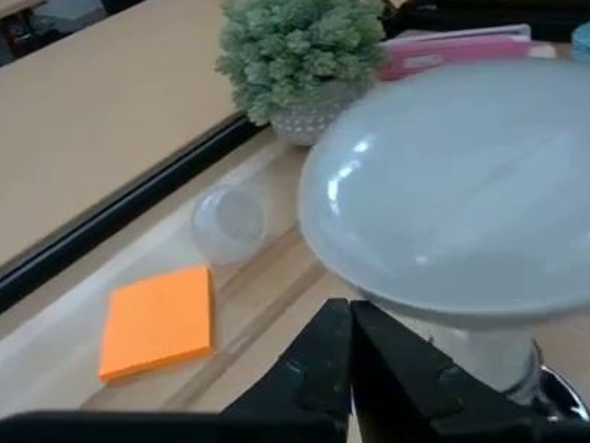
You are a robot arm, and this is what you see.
Work out how much farther the spot at [2, 174] lies from the camera than the spot at [281, 140] does. Answer in a sentence.
It's 10.6 cm farther away.

the spot at [403, 36] or the spot at [62, 312] nearer to camera
Tell me briefly.
Looks like the spot at [62, 312].

distance from camera to the spot at [99, 71]? Tell me briefly.
Around 81.6 cm.

Q: distance between the spot at [99, 71] and the spot at [128, 387]? Tell me briefly.
67.5 cm

